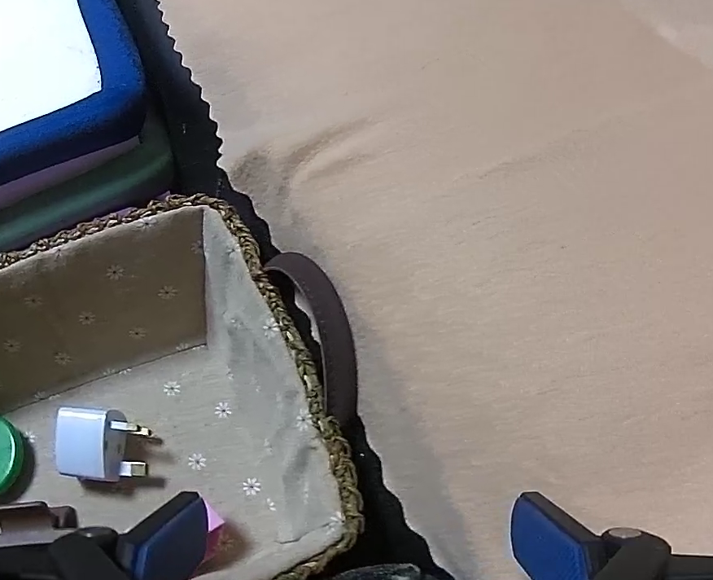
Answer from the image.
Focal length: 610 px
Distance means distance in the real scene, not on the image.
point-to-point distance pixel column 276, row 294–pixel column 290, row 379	3.9 cm
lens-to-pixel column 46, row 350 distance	29.9 cm
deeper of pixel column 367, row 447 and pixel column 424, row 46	pixel column 424, row 46
